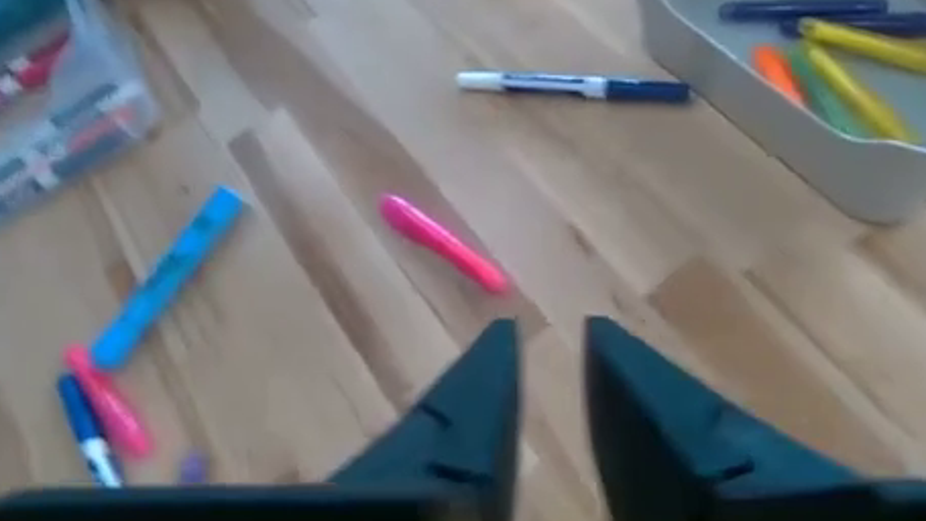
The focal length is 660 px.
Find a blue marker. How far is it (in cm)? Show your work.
Location: (194, 243)
Opposite edges: (99, 365), (234, 194)
Apparent span = √((234 - 99)² + (365 - 194)²) = 218 px
Actual span ≈ 11.9 cm
Distance = focal length × actual span / apparent span = 660 × 11.9 / 218 = 36.0 cm
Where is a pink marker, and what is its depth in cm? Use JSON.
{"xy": [412, 222], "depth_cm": 36.3}
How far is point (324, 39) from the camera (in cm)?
44.5
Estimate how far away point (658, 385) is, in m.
0.079
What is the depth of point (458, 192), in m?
0.374
